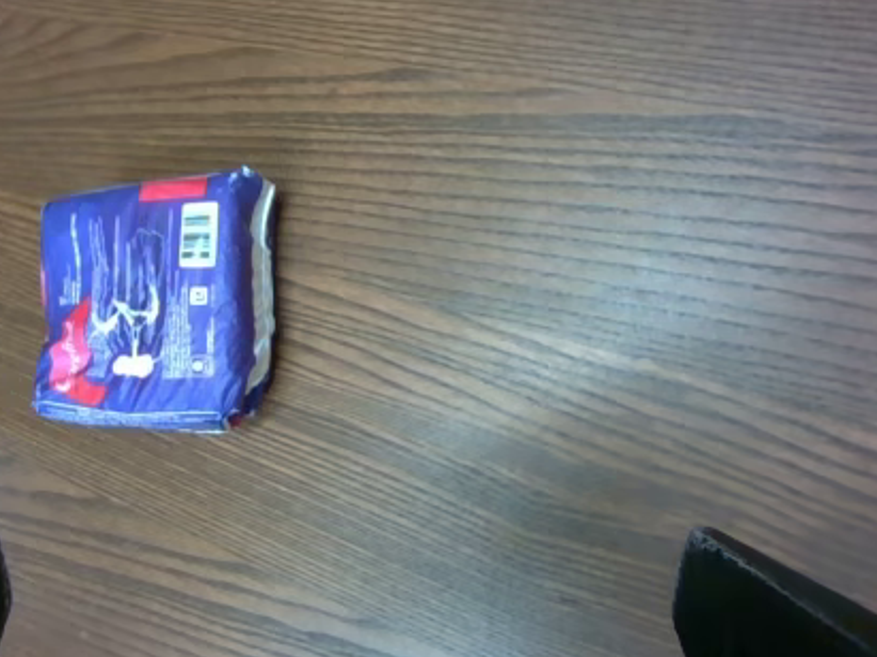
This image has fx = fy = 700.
Question: How should the gripper move laterally to line up with the barcode: to the right or to the left?
Answer: left

Question: Which side of the blue-purple packet are the jaws on in the picture, left or right?
Answer: right

